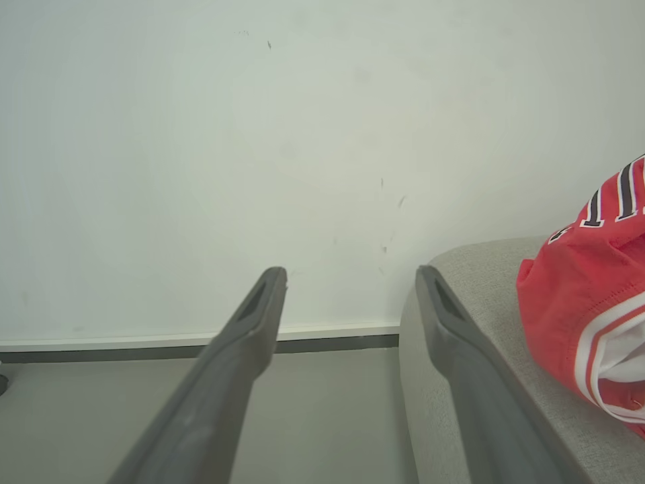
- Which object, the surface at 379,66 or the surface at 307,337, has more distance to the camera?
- the surface at 307,337
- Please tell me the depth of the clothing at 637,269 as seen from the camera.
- 15.8 centimeters
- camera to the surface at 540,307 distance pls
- 21.2 centimeters
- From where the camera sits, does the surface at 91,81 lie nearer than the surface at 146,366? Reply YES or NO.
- YES
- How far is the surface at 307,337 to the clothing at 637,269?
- 59.2 centimeters
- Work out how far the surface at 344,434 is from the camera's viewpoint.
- 55.4 centimeters
